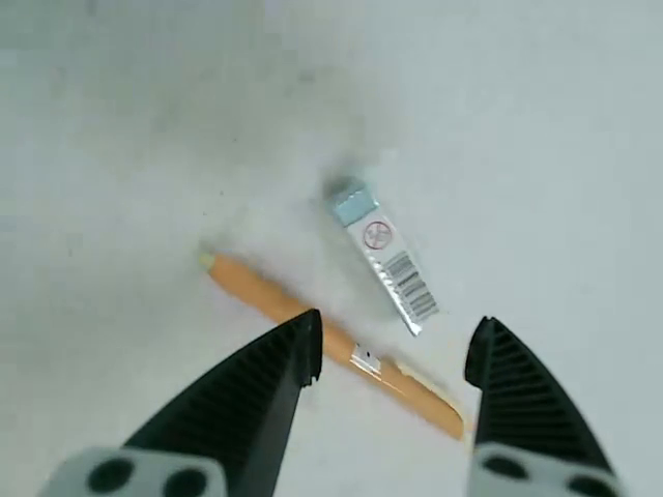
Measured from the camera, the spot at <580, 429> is 3 inches away.
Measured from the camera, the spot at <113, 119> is 7 inches away.
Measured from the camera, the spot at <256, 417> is 4 inches away.
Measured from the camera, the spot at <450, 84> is 8 inches away.
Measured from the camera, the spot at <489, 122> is 8 inches away.
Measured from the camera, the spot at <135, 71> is 7 inches away.
